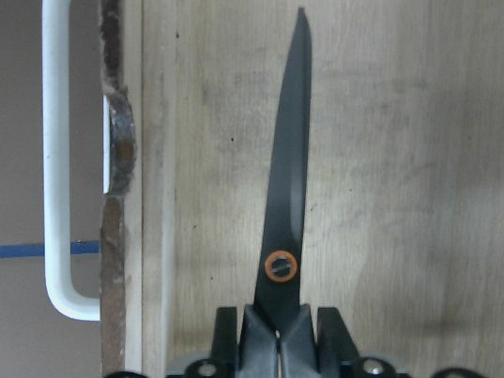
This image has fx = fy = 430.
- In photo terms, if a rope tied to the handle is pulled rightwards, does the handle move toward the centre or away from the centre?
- toward the centre
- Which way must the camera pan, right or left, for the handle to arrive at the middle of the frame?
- left
